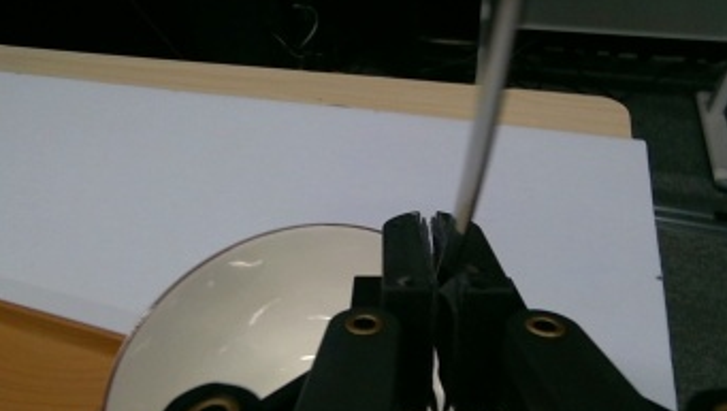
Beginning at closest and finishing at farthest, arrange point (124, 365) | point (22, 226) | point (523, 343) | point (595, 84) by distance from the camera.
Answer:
1. point (523, 343)
2. point (124, 365)
3. point (22, 226)
4. point (595, 84)

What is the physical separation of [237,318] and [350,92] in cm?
31.7

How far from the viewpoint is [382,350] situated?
0.06 meters

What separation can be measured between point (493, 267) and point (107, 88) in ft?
1.58

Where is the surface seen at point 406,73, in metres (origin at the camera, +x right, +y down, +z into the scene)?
(0.157, -0.483, 1.702)

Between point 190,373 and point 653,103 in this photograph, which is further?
point 653,103

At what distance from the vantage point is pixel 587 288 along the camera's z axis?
9.23 inches

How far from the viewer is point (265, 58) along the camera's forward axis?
1520 mm

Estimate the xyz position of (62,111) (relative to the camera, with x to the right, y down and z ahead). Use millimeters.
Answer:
(-275, -86, 433)

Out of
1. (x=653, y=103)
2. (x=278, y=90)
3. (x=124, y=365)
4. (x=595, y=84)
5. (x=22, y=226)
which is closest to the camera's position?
(x=124, y=365)

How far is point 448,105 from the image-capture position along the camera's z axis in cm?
41.8

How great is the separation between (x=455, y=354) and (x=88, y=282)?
0.870 feet

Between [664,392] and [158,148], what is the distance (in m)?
0.36

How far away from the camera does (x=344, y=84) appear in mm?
466

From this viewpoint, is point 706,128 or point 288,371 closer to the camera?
point 288,371

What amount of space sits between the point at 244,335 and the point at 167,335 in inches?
1.11

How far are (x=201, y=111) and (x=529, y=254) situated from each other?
0.979 feet

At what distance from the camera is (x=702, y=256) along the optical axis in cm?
106.9

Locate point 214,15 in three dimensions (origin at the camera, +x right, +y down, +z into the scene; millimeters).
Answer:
(-456, -581, 1444)

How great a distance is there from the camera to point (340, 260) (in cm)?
18.1

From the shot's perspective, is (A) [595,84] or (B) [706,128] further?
(A) [595,84]

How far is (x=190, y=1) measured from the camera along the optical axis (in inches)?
56.15

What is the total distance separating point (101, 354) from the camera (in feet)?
0.75
